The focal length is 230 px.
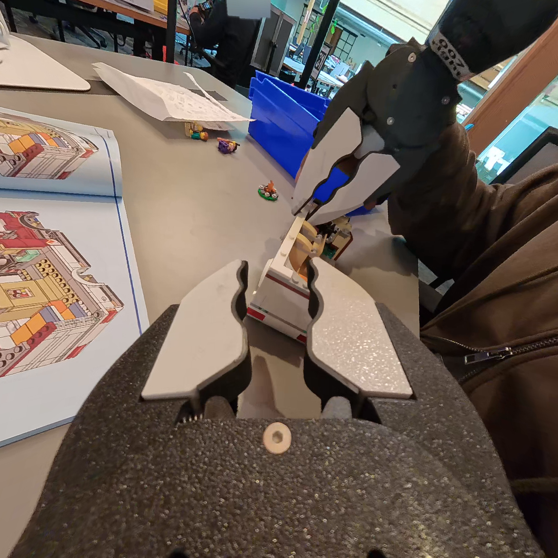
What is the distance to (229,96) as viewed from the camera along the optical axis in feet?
2.088

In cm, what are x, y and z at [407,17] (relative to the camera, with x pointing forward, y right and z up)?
(452.0, 247.7, 505.9)

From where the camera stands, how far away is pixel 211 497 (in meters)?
0.042

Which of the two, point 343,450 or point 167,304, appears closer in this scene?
point 343,450

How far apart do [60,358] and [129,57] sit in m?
0.691

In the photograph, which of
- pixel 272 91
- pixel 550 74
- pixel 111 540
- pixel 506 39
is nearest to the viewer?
pixel 111 540

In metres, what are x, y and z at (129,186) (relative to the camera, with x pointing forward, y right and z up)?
(0.251, -0.160, 0.099)

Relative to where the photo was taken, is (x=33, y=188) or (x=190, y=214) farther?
(x=190, y=214)

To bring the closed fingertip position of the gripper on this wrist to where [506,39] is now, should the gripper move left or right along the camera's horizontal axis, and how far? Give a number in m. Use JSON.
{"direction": "right", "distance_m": 0.108}

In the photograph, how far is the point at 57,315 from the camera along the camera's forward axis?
0.479 feet

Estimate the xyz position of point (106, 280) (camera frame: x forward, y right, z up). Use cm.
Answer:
(17.2, -12.7, -0.1)

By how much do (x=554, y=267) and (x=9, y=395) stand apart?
15.40 inches

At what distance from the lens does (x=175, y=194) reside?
0.275 m

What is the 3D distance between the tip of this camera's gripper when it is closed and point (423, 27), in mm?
6517

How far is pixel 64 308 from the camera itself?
5.89 inches

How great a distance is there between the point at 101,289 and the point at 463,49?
0.276 meters

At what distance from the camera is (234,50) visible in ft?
5.151

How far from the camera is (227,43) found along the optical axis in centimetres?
157.6

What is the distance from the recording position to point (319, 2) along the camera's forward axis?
4733 millimetres

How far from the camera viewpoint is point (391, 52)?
0.176m

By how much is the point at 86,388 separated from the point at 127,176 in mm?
226

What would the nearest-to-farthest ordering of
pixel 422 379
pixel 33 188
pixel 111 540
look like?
pixel 111 540 < pixel 422 379 < pixel 33 188

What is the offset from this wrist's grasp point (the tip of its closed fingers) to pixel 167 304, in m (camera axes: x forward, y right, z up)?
(0.039, -0.087, -0.030)

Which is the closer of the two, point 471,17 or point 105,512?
point 105,512

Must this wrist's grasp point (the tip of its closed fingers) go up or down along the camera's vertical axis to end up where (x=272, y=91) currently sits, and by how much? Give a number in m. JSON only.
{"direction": "up", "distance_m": 0.325}

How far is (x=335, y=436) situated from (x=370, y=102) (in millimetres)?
225

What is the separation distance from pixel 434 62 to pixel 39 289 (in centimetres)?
31.6
